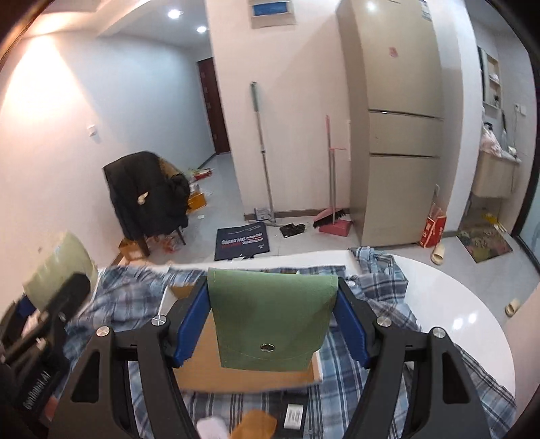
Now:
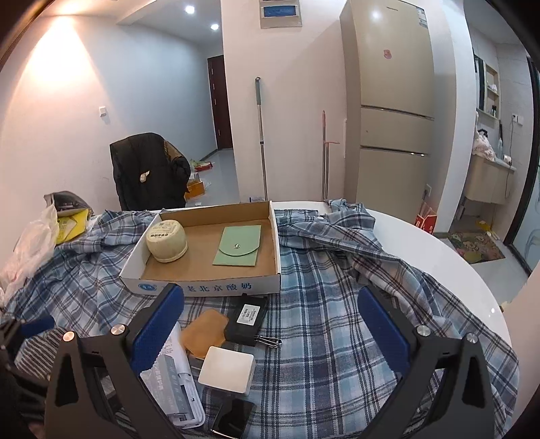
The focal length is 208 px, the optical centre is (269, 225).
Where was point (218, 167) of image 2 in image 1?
[217, 173]
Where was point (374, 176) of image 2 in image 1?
[384, 183]
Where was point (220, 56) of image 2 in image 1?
[210, 59]
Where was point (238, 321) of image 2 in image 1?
[285, 425]
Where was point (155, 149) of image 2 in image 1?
[151, 168]
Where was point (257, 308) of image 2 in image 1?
[301, 407]
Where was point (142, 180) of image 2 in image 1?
[140, 202]
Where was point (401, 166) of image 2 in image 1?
[411, 171]
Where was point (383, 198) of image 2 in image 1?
[394, 205]
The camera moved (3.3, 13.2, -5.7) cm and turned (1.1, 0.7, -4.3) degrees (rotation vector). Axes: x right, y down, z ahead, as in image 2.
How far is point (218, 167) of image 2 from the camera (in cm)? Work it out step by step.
In image 1: (217, 173)
Lens distortion: small
Without the rotation = (217, 173) rotated by (-1.1, -0.7, 4.3) degrees = (218, 173)
Shift in y = 173 - 167 = 6 px, too small to triangulate
Depth by eye ≈ 327.7 cm
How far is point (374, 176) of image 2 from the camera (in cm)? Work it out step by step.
In image 1: (384, 183)
Lens distortion: too large to triangulate
Depth by eye ≈ 116.8 cm
